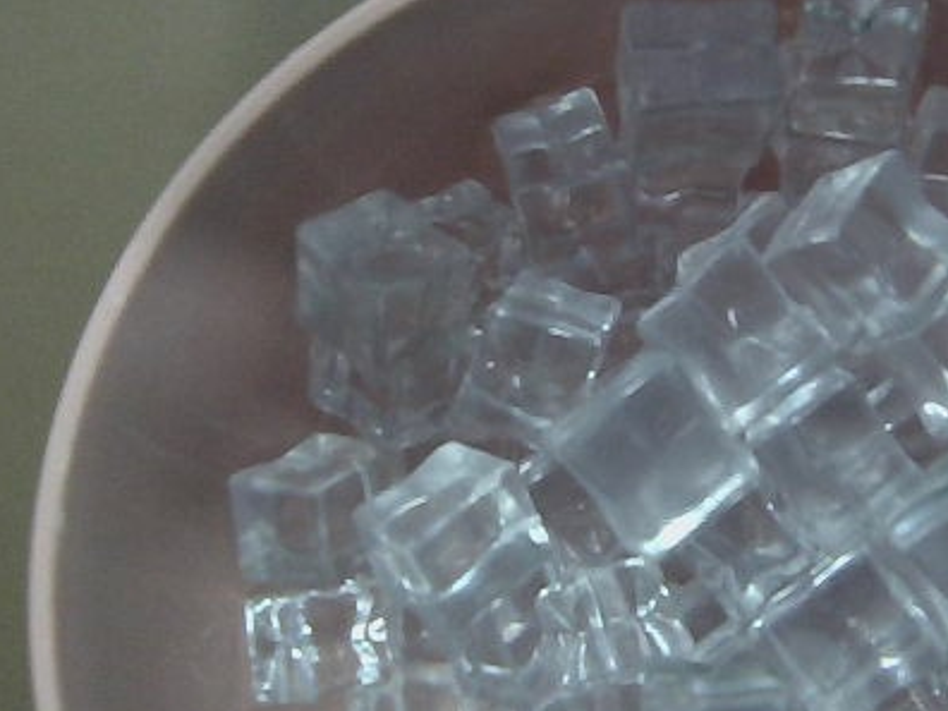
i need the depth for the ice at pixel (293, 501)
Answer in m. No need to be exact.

The camera is 0.19 meters from the ice at pixel (293, 501).

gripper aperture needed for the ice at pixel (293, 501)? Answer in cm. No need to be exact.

Looks like 2 centimeters.

